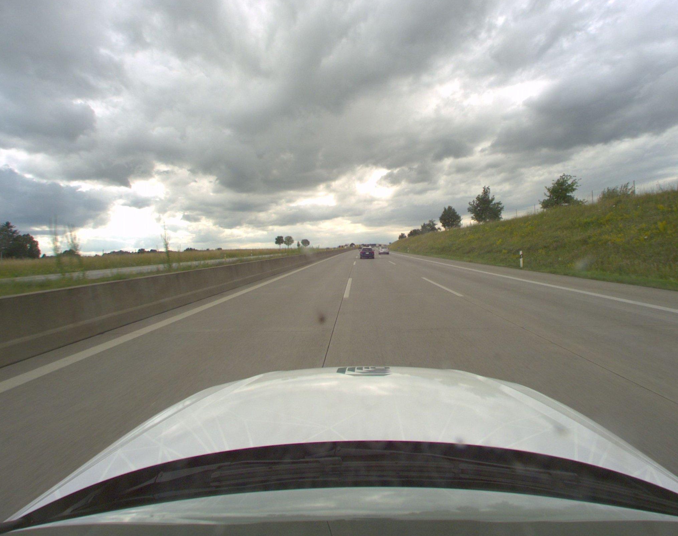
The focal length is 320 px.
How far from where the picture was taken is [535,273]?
15.5 meters

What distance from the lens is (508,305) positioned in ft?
25.6

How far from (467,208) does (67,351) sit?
7085 centimetres

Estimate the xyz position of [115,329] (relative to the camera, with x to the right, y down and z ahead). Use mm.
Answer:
(-4275, 1151, 6664)

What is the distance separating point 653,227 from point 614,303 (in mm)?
15181

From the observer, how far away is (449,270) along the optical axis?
1913 cm

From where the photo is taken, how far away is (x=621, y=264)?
15624 millimetres

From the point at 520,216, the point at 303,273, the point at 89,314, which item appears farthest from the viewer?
the point at 520,216

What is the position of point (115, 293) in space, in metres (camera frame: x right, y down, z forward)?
(-4.49, 0.49, 6.93)

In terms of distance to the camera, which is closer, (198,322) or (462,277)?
(198,322)

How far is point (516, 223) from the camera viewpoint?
3994 centimetres

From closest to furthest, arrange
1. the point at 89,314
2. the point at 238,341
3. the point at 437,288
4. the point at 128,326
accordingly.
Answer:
the point at 238,341
the point at 89,314
the point at 128,326
the point at 437,288

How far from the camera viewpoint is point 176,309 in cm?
868

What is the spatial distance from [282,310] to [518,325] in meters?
5.14

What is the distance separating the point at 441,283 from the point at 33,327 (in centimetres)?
1130

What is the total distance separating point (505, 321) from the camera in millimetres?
6195

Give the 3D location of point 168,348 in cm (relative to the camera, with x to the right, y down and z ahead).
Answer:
(-255, 118, 518)

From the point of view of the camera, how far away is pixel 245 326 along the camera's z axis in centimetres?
654

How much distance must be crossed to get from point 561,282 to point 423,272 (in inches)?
281

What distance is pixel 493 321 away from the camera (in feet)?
20.6

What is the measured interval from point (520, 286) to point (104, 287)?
38.6ft

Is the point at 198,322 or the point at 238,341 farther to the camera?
the point at 198,322

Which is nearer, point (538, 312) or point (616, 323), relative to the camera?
point (616, 323)
